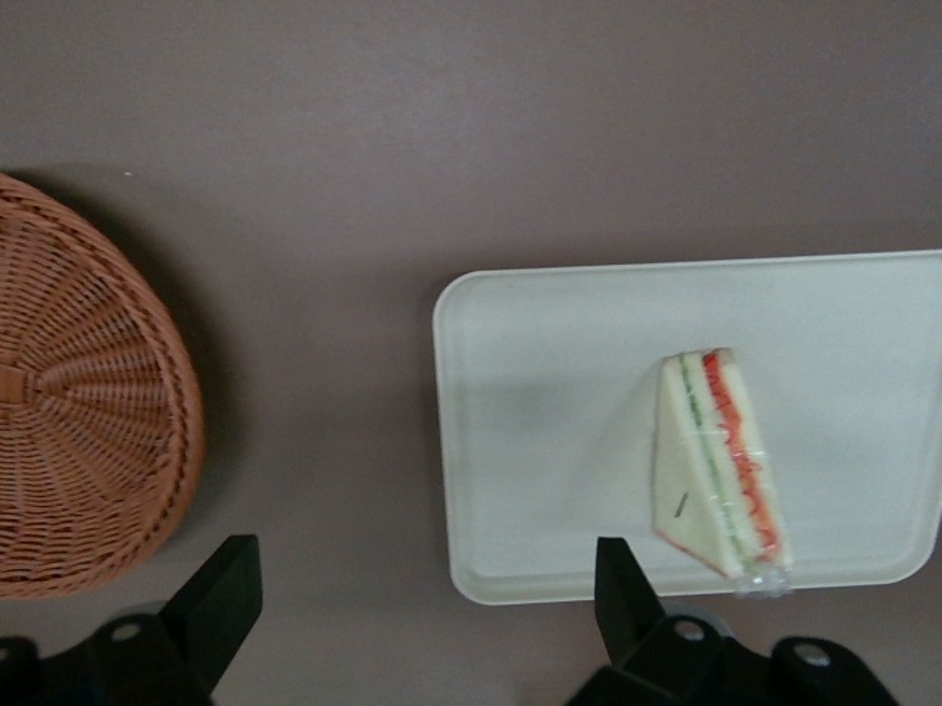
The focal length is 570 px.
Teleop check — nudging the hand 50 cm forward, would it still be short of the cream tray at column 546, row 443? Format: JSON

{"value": false}

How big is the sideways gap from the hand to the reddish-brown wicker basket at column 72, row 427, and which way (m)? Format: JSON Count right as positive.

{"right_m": -0.267}

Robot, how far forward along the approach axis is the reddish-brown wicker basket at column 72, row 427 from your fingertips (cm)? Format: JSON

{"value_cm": 23.1}

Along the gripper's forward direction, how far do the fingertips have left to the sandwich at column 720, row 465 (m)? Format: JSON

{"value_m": 0.190}

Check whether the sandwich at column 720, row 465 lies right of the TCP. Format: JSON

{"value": true}

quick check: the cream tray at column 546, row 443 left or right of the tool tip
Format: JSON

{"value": "right"}

